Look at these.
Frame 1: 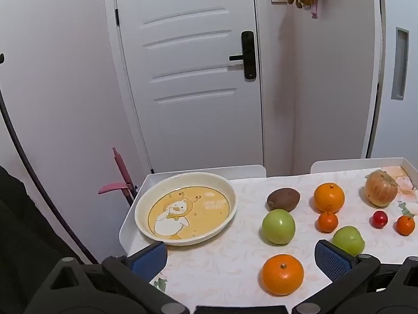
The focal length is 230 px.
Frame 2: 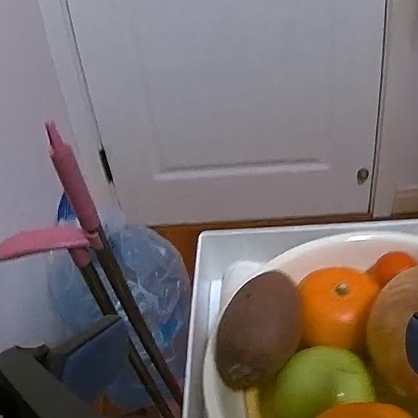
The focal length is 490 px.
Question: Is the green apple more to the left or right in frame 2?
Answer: right

